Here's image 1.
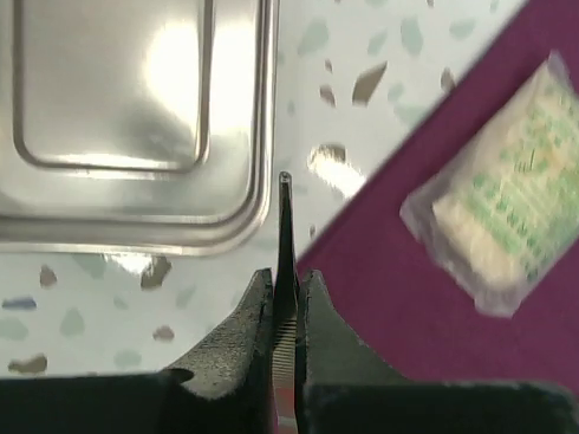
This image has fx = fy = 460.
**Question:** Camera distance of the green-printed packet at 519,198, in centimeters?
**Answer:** Estimated at 23.0 cm.

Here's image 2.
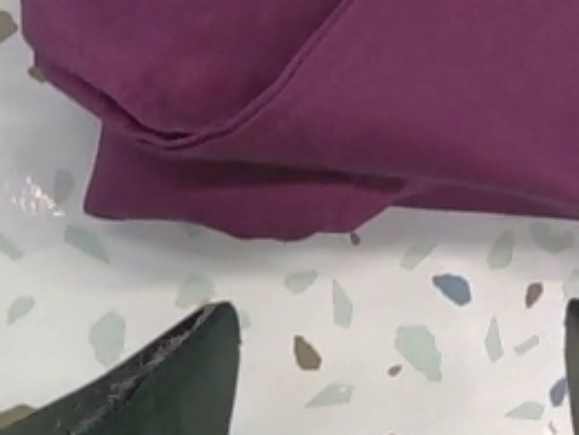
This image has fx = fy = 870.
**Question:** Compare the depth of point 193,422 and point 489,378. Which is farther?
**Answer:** point 489,378

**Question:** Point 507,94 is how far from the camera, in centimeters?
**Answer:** About 23.0 cm from the camera.

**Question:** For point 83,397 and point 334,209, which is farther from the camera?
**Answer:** Point 334,209 is the more distant one.

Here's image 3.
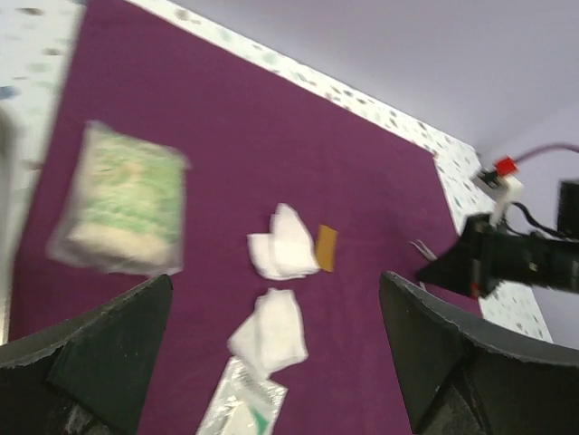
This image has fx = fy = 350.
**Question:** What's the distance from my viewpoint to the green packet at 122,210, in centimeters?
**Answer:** Roughly 26.3 cm.

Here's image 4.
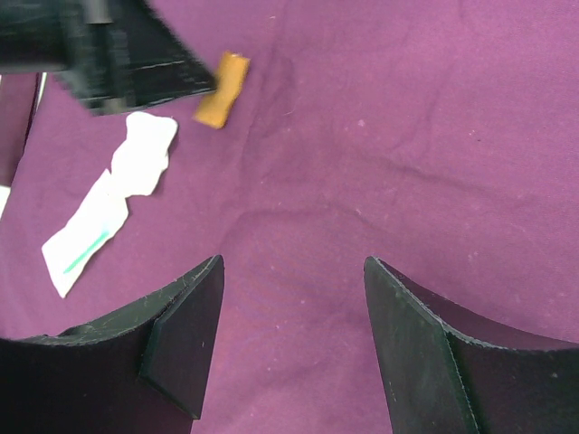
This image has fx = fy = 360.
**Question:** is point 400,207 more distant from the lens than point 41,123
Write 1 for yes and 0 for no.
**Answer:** 0

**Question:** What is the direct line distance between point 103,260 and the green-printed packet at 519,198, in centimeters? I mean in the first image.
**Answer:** About 21.9 cm, straight-line.

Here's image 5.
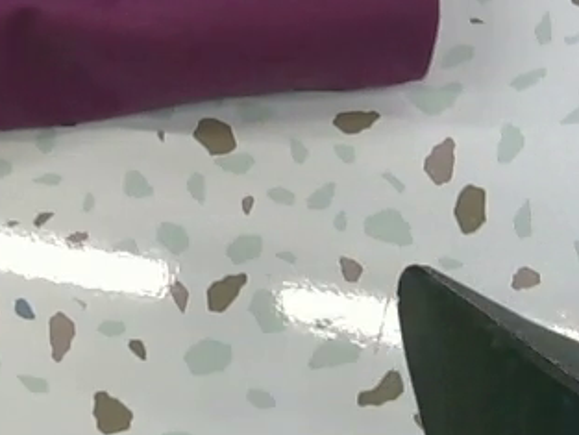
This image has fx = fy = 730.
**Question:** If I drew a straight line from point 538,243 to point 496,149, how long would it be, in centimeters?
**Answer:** Somewhere around 4.2 cm.

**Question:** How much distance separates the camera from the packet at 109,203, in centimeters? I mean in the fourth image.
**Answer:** Maybe 32.9 cm.

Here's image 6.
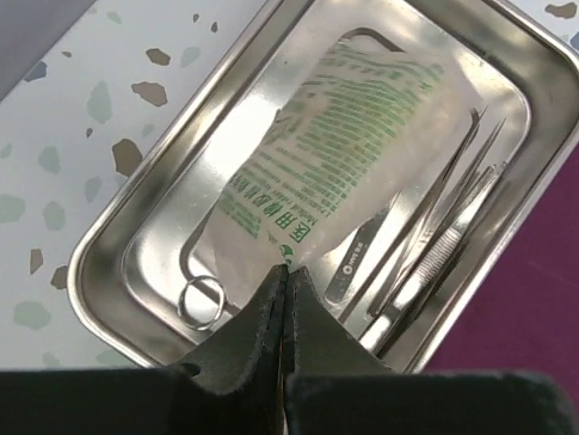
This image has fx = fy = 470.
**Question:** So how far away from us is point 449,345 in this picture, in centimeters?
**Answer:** Somewhere near 24.9 cm.

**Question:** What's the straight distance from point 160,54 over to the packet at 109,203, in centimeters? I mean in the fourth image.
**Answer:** Around 16.3 cm, point to point.

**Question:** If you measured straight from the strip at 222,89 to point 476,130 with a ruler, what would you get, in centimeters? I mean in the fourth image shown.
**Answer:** About 18.1 cm.

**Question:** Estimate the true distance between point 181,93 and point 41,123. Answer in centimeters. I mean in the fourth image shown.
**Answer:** 25.8 cm

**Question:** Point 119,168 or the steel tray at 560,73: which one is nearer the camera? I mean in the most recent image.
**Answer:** It looks like the steel tray at 560,73 is nearer.

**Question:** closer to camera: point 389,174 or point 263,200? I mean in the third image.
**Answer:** Pretty sure it's point 263,200.

